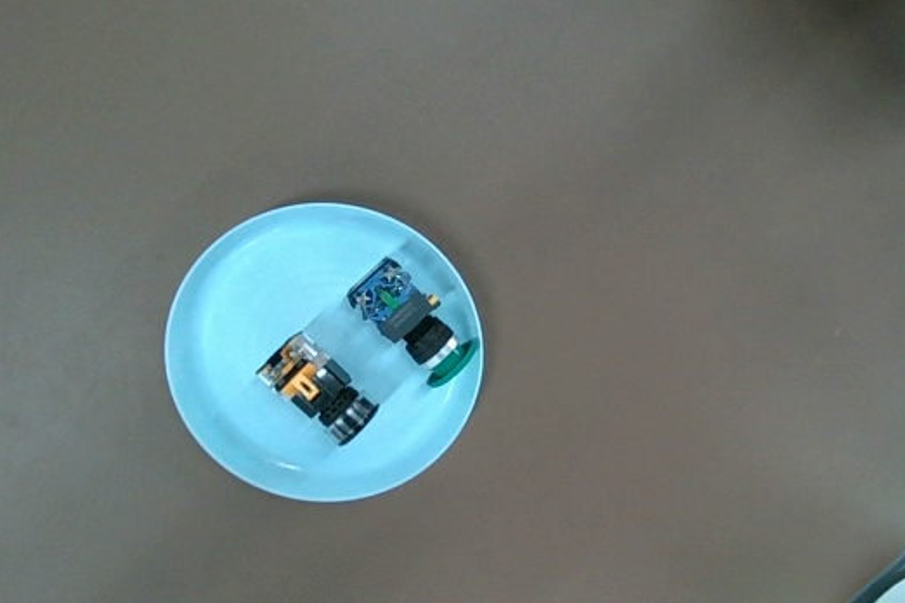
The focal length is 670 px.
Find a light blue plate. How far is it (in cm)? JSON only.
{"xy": [274, 279], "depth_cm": 39.7}
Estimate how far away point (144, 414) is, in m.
0.406
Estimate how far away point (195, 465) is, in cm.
42.0
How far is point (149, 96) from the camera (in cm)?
36.0
